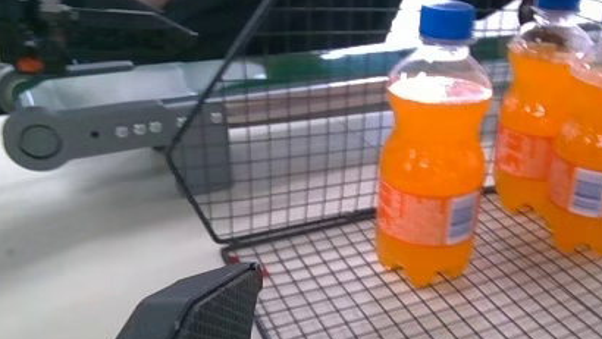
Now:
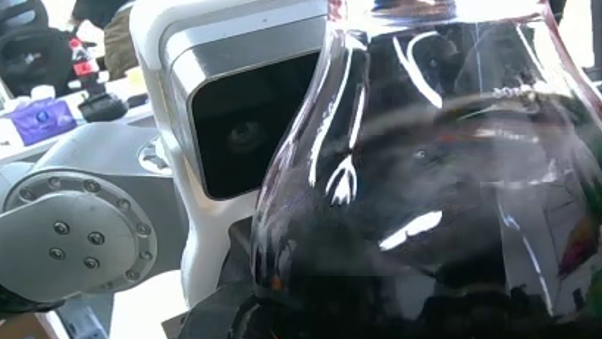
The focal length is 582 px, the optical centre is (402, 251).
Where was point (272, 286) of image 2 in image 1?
moved
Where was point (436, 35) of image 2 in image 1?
moved
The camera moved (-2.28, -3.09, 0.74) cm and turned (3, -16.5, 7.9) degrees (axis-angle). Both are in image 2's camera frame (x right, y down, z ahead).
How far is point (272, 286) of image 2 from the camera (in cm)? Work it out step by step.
Same point in image 1: it moved, so can't triangulate
Depth by eye ~ 7.5 cm
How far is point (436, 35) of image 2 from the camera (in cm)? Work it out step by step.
Same point in image 1: it moved, so can't triangulate
Depth by eye ~ 6.9 cm
